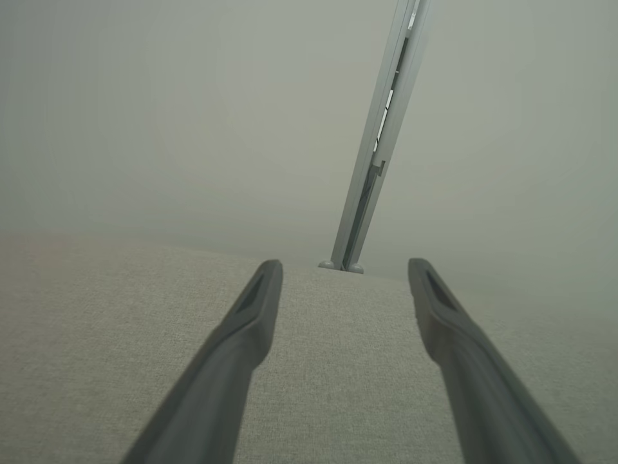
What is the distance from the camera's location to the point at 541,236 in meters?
0.717

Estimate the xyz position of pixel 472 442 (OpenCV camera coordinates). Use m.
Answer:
(0.032, 0.041, 0.056)

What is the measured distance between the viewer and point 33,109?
25.17 inches

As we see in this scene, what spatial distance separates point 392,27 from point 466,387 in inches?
26.80

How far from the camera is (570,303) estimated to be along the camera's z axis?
0.771 m

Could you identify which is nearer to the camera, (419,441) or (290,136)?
(419,441)

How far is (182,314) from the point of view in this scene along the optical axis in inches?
12.27

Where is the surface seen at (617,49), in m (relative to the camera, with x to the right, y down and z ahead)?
(0.628, -0.379, 0.559)

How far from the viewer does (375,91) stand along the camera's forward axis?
628 millimetres

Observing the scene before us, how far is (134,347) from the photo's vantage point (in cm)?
26.5

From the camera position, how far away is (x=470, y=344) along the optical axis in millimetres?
65

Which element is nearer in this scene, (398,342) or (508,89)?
(398,342)

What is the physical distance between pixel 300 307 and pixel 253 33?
510 millimetres

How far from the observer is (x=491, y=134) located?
0.648m

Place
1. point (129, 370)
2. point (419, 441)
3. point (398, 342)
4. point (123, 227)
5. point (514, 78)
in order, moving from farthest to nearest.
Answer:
point (123, 227), point (514, 78), point (398, 342), point (129, 370), point (419, 441)

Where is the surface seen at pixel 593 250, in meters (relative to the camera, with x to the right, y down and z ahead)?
(0.735, 0.045, 0.714)

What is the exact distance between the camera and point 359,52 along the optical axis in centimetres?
60.3

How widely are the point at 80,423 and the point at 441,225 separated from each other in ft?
2.344

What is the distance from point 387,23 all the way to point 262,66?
0.814 feet

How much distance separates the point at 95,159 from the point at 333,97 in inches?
19.20

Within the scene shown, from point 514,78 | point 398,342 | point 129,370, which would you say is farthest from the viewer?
point 514,78

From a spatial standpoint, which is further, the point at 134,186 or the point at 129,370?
the point at 134,186

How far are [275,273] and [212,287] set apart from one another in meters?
0.288
